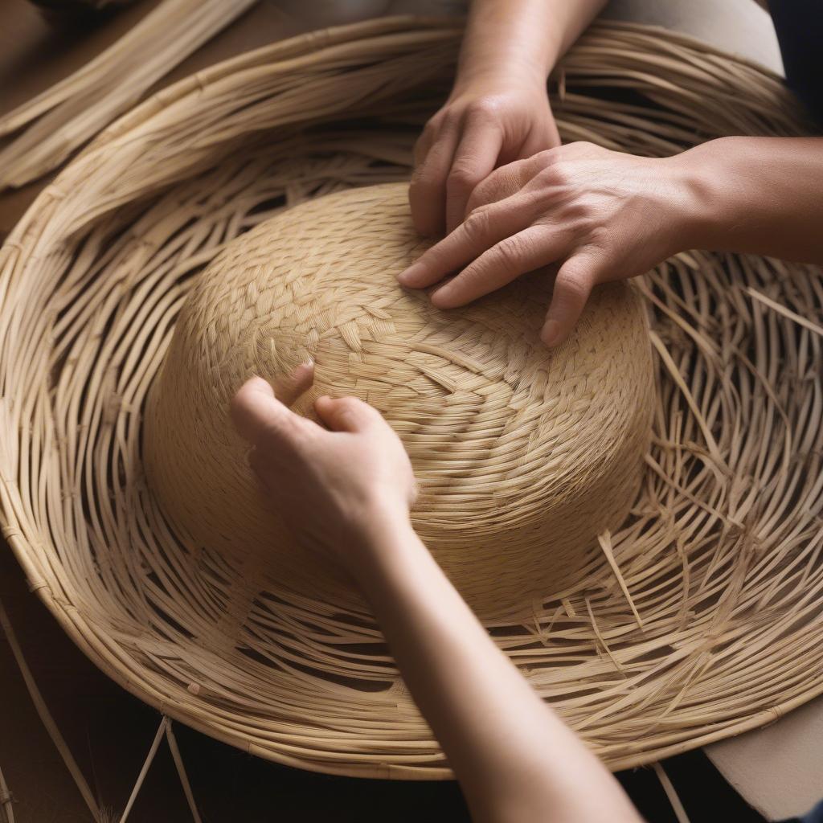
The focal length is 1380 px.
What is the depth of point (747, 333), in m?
0.961
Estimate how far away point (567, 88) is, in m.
1.023
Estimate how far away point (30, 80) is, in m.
1.042
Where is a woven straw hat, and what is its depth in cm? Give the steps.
Location: (427, 380)
Edges: (172, 343), (641, 463)
Size in pixels = √((641 − 172)² + (463 − 343)²) = 484 px
Physical size ≈ 28.0 cm
Depth = focal length × physical size / size in pixels = 1380 × 28.0 / 484 = 79.8 cm
